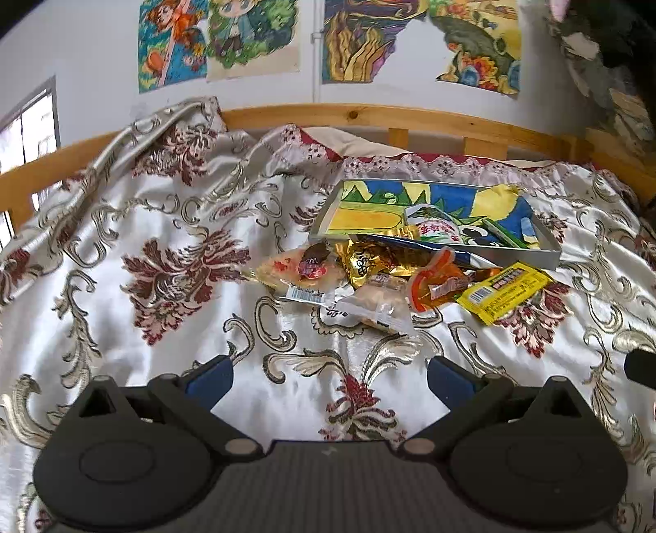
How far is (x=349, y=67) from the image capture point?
612 millimetres

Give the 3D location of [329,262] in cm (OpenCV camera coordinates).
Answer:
(-0.1, -2.4, 32.9)

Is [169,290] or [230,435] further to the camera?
[169,290]

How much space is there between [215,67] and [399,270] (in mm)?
740

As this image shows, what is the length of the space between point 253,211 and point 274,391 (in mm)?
289

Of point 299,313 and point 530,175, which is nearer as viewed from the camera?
point 299,313

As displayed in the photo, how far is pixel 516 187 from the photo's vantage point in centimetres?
49.7

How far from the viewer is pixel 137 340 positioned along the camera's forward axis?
0.762 ft

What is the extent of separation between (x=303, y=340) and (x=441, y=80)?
725 mm

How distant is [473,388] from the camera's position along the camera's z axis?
0.306ft

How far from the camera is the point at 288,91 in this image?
25.84 inches

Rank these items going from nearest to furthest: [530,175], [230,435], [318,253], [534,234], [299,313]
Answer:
[230,435] → [299,313] → [318,253] → [534,234] → [530,175]

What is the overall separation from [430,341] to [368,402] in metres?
0.075

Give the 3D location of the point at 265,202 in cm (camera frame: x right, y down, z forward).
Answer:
(-10.3, -13.0, 45.9)

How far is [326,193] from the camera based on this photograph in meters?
0.621

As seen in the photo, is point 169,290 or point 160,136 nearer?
point 169,290

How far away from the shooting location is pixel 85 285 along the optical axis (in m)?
0.219

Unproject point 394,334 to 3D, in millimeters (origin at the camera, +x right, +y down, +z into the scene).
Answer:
(53, 41, 248)

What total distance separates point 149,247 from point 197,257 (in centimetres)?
6.2

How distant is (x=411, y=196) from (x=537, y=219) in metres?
0.245

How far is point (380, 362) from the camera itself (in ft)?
0.756

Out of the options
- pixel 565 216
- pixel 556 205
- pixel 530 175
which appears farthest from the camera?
pixel 530 175

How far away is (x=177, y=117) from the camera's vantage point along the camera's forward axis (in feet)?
1.497
